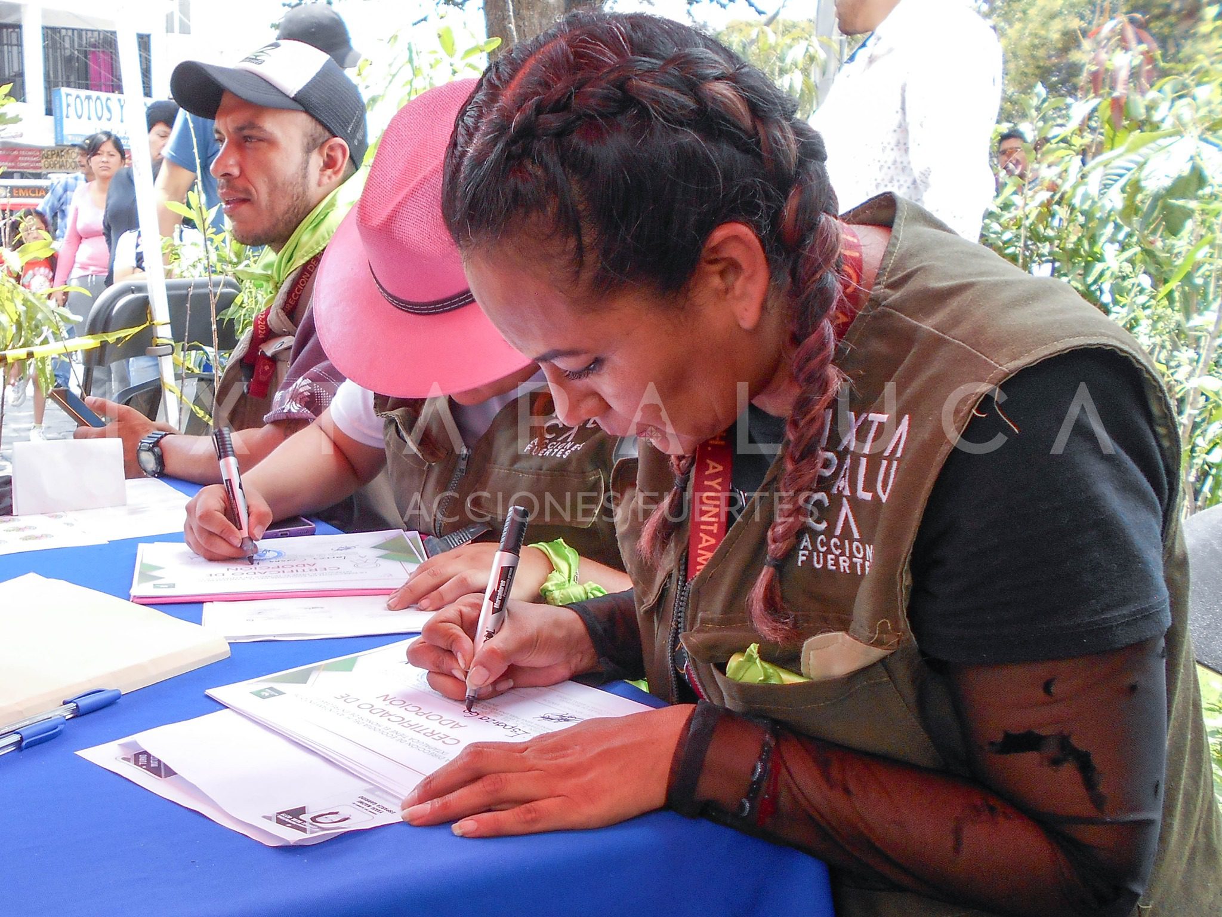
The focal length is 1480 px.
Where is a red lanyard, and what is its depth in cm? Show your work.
Pixel: (719, 445)
Endpoints: (690, 577), (860, 240)
Span in pixels = √((860 - 690)² + (577 - 240)²) = 377 px
Real span ≈ 24.8 cm
Distance from the camera = focal length × real span / span in pixels = 1480 × 24.8 / 377 = 97.4 cm
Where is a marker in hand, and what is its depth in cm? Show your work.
Pixel: (500, 582)
Endpoints: (468, 711), (522, 506)
Span in pixels = √((522 - 468)² + (711 - 506)²) = 212 px
Real span ≈ 15.0 cm
Distance from the camera = focal length × real span / span in pixels = 1480 × 15.0 / 212 = 104.7 cm
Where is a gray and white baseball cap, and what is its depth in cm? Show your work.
Pixel: (280, 89)
Endpoints: (175, 70), (363, 104)
Span in pixels = √((363 - 175)² + (104 - 70)²) = 191 px
Real span ≈ 24.5 cm
Distance from the camera = focal length × real span / span in pixels = 1480 × 24.5 / 191 = 189.8 cm
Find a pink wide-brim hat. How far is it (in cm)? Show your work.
Pixel: (406, 273)
Endpoints: (406, 104), (409, 395)
Span in pixels = √((409 - 406)² + (395 - 104)²) = 291 px
Real span ≈ 26.0 cm
Distance from the camera = focal length × real span / span in pixels = 1480 × 26.0 / 291 = 132.2 cm
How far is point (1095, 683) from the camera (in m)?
0.810
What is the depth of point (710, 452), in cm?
97.6
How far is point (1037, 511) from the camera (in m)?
0.816
